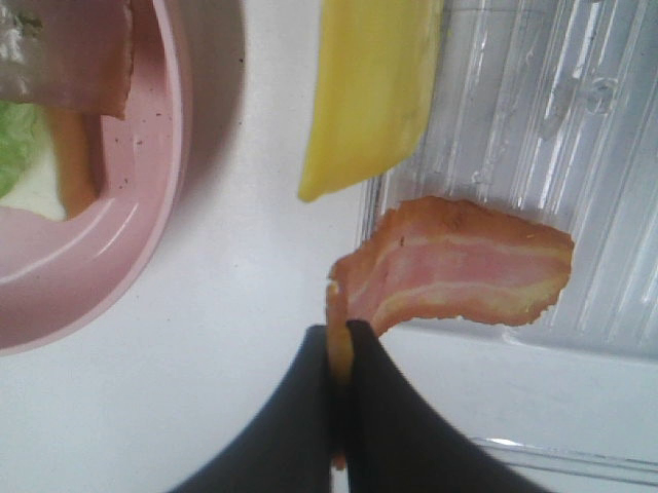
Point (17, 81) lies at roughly 5.5 inches from the camera.
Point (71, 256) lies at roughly 7.7 inches from the camera.
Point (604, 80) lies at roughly 6.3 inches from the camera.
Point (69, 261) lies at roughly 7.7 inches from the camera.
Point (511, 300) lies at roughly 7.0 inches from the camera.
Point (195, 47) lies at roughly 6.6 inches from the camera.
